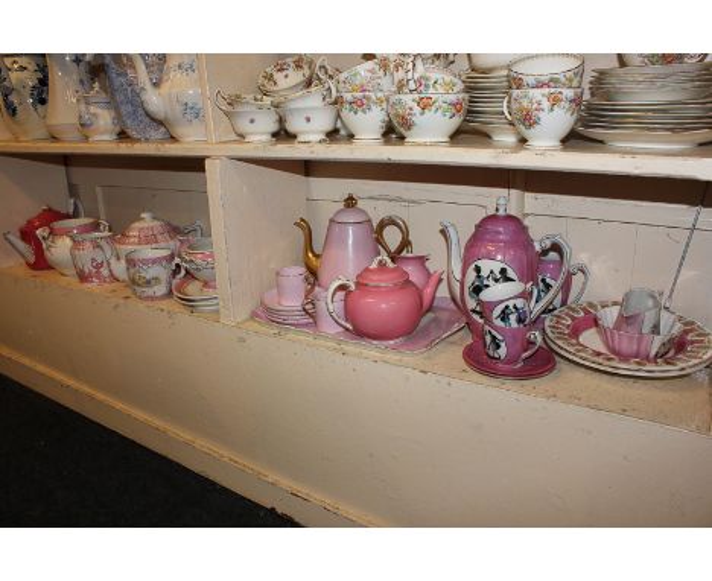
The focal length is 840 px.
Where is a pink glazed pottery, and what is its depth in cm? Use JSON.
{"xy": [498, 262], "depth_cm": 119.7}
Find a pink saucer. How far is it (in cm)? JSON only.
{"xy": [510, 371], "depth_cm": 120.2}
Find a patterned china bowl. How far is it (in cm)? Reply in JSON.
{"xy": [638, 339], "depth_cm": 117.4}
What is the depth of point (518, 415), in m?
1.18
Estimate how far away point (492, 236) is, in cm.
120.7
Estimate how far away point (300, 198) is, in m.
1.57
